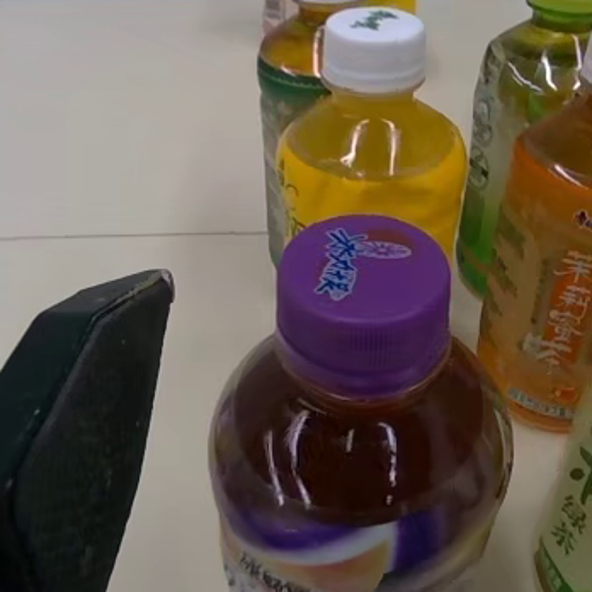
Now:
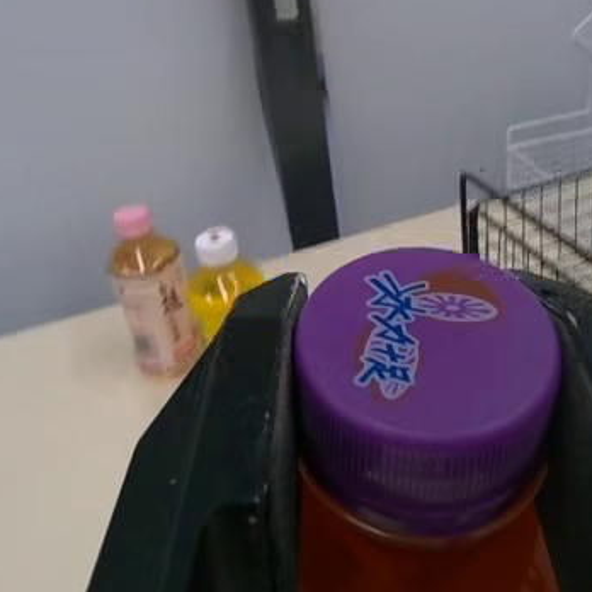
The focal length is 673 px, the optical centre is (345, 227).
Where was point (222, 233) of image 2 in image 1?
out of view
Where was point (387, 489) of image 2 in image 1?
on the gripper
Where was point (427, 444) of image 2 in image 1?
on the gripper
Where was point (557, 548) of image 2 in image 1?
on the gripper
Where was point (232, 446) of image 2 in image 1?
on the gripper
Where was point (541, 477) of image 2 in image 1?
on the gripper
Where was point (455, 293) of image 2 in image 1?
on the gripper
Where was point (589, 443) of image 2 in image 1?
on the gripper
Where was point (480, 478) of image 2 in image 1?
on the gripper
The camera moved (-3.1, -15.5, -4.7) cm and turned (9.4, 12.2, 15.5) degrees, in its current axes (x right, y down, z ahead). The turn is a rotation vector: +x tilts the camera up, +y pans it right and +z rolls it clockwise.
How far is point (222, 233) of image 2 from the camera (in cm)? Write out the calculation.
In image 1: out of view, so can't triangulate
Depth by eye: about 49.0 cm
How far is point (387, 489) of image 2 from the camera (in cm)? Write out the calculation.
In image 1: it moves with the camera, so can't triangulate
Depth by eye: about 6.9 cm
